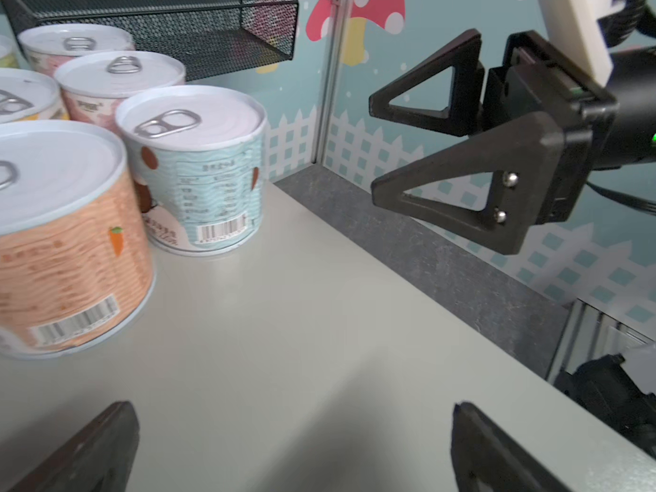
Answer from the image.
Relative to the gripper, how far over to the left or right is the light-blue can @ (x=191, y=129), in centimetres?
Left by 4.7 centimetres.

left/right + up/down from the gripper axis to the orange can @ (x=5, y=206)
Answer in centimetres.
Left by 9.2 centimetres, then up by 5.1 centimetres.

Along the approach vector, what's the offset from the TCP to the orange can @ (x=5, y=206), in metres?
Approx. 0.037 metres.

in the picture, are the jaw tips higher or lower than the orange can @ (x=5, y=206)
Lower.

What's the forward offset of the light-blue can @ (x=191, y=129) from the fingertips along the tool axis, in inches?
Approx. 4.0 inches.

